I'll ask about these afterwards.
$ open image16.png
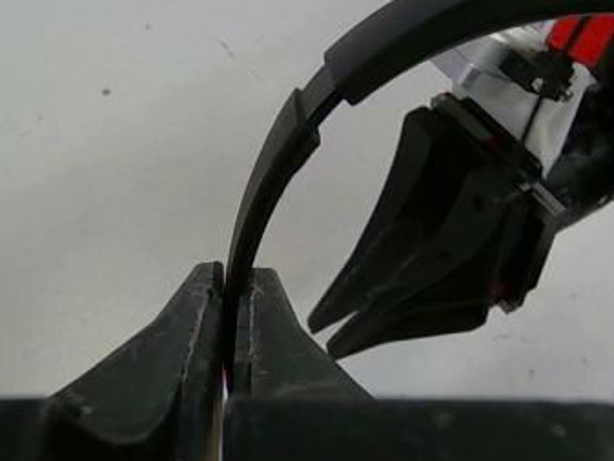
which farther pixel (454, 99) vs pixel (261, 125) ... Pixel (261, 125)
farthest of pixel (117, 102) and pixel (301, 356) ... Pixel (117, 102)
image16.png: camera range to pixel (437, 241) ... 31.6 cm
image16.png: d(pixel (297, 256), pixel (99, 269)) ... 15.2 cm
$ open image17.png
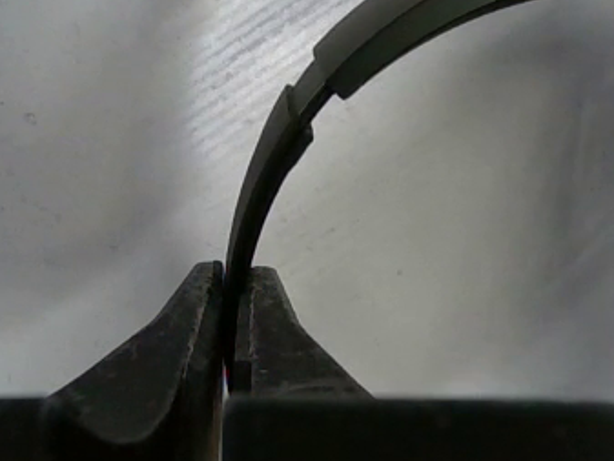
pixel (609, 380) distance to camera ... 26.5 cm
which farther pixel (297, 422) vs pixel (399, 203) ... Pixel (399, 203)
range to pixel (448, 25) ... 10.9 cm
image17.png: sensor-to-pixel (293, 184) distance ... 18.6 cm
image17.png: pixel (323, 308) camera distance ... 20.7 cm
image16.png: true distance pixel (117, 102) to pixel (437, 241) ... 33.8 cm
